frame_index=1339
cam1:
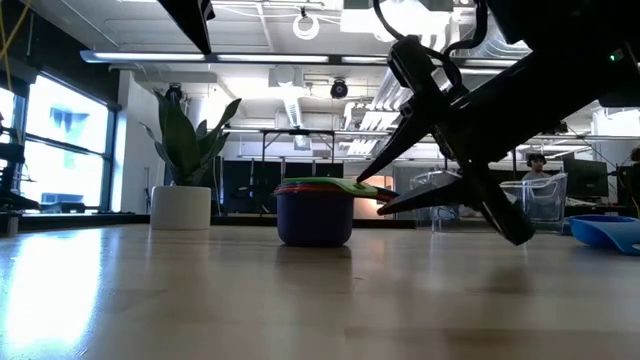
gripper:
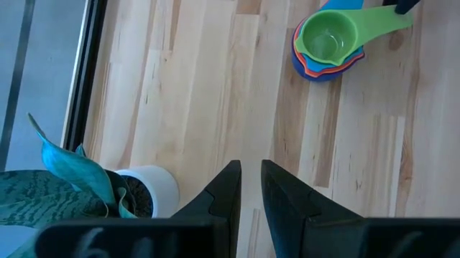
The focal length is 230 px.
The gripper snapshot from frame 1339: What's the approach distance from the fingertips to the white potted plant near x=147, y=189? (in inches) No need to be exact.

6 inches

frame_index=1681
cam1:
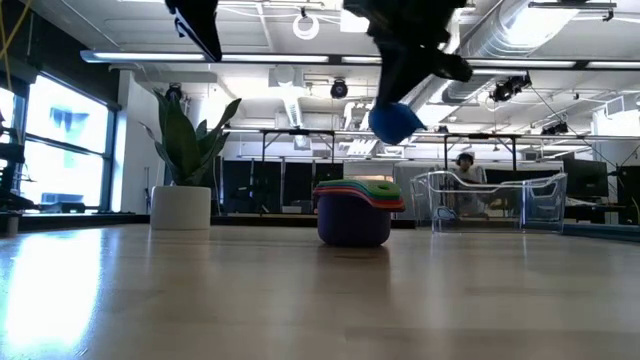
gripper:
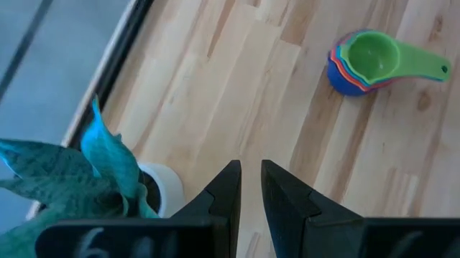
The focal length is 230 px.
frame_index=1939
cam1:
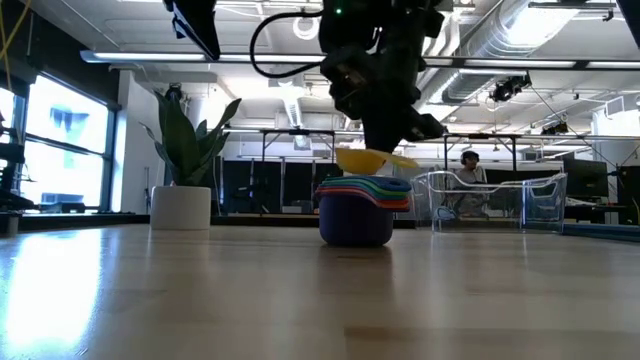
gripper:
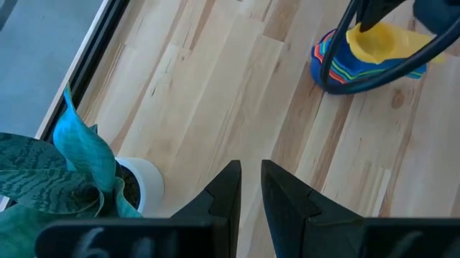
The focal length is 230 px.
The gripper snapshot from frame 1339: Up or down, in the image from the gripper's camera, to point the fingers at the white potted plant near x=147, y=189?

down

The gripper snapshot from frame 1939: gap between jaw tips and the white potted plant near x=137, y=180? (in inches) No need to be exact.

9 inches

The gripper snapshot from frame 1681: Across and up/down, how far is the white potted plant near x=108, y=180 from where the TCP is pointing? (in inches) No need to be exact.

left 5 inches, down 3 inches

